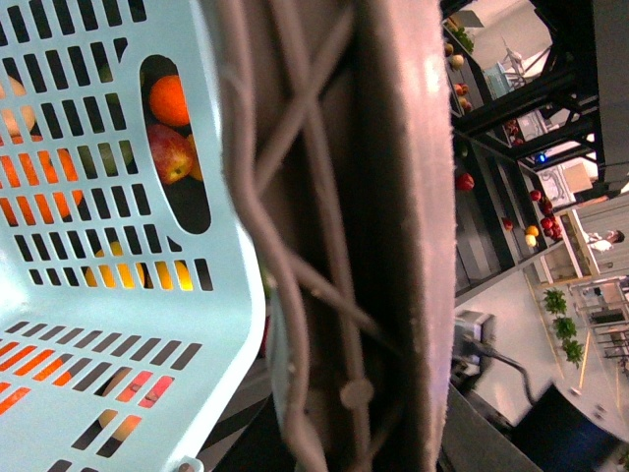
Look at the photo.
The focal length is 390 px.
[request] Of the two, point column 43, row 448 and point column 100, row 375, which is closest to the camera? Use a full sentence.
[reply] Looking at point column 43, row 448 and point column 100, row 375, the camera sits closer to point column 43, row 448.
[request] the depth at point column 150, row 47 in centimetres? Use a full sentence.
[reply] By my estimate, point column 150, row 47 is 21.7 cm from the camera.
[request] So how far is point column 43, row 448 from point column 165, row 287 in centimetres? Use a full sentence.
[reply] The distance of point column 43, row 448 from point column 165, row 287 is about 11.1 cm.
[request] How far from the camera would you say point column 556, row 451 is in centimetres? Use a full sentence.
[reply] Point column 556, row 451 has a depth from the camera of 24.8 cm.
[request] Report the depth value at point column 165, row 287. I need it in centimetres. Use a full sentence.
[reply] The camera sees point column 165, row 287 at a depth of 27.3 cm.
